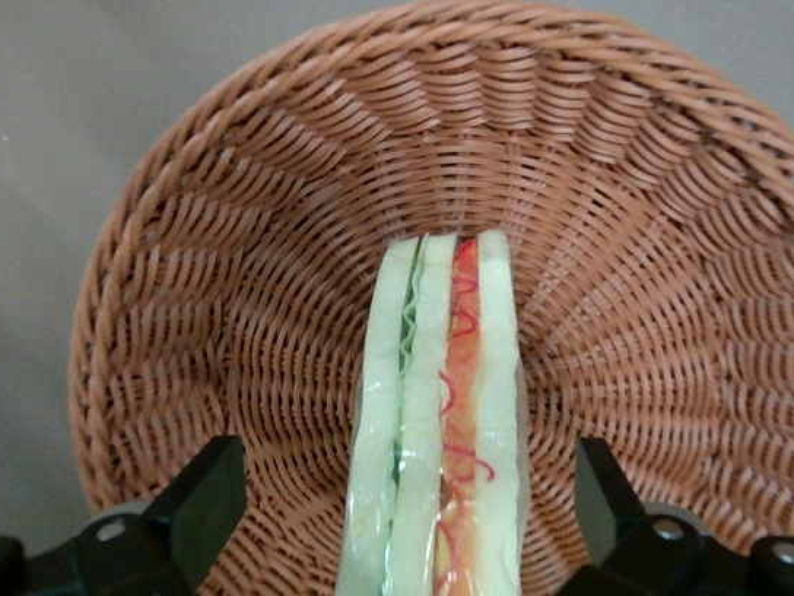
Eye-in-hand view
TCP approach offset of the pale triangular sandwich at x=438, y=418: 0.9 cm
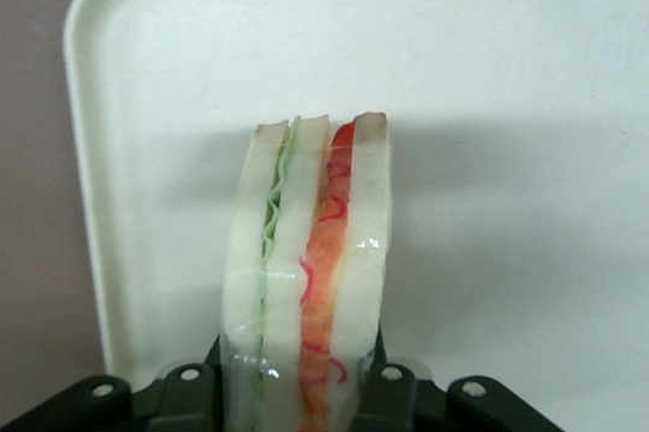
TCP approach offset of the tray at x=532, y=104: 5.1 cm
